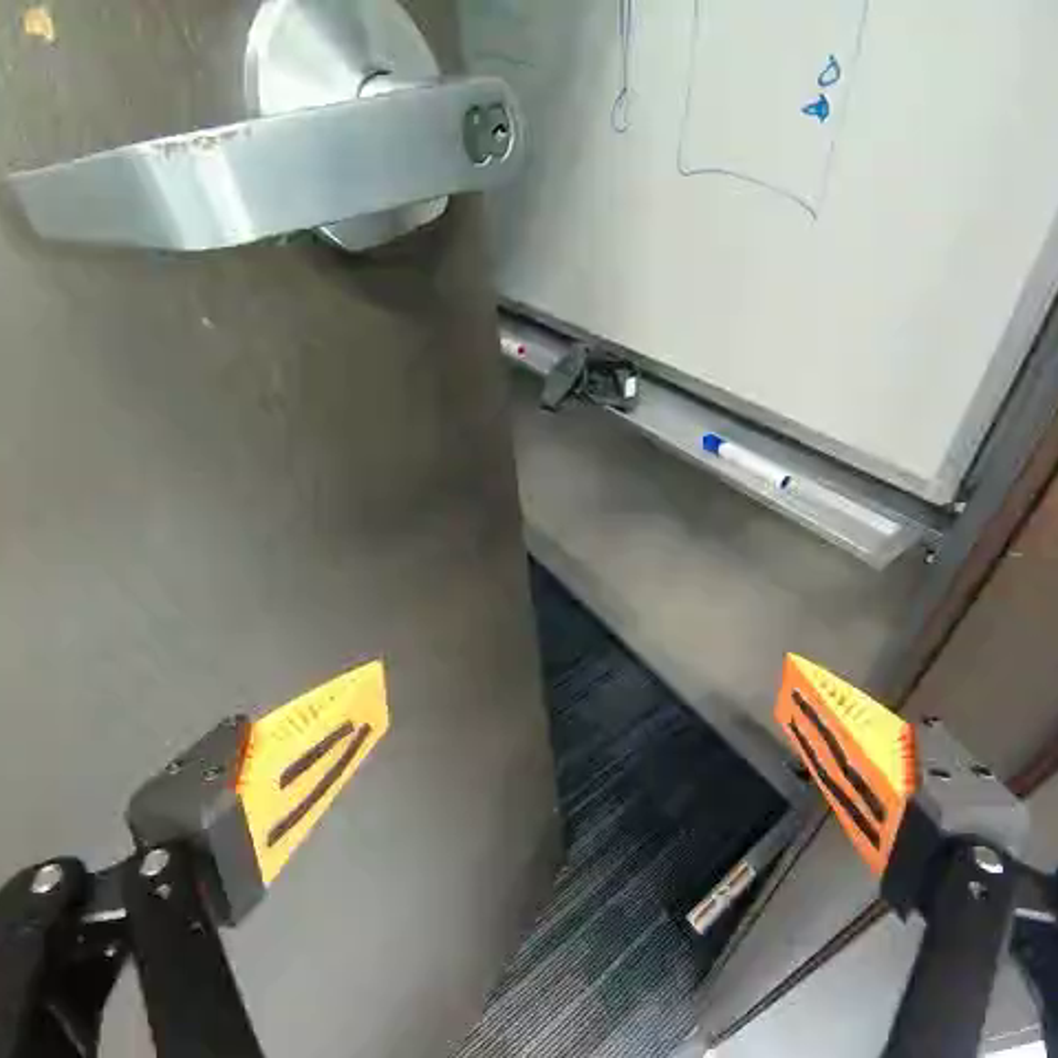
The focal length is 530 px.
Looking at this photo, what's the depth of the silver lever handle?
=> 139 mm
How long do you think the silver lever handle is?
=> 146 mm
